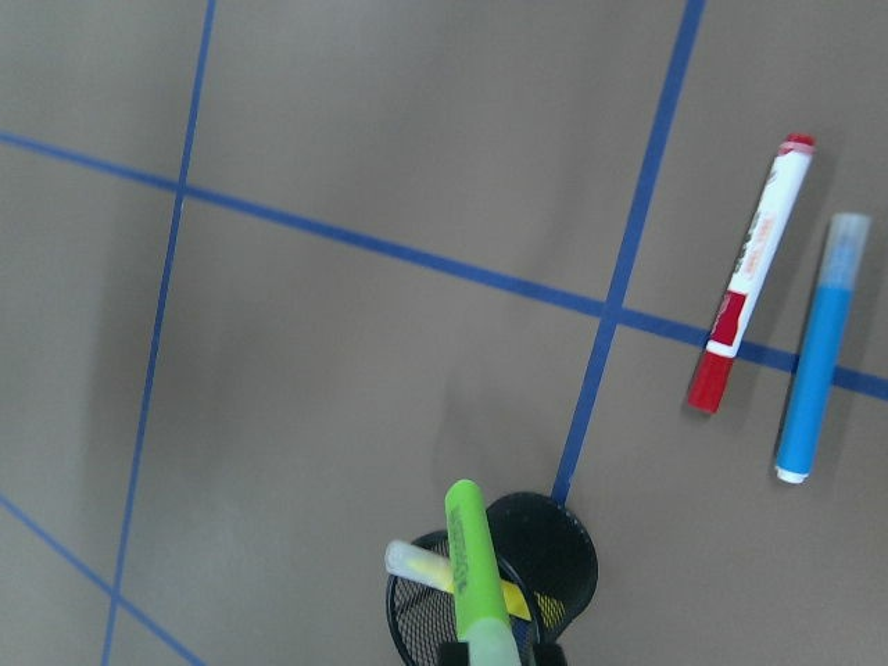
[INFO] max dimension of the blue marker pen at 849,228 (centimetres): 13.5
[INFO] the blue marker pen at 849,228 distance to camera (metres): 0.306
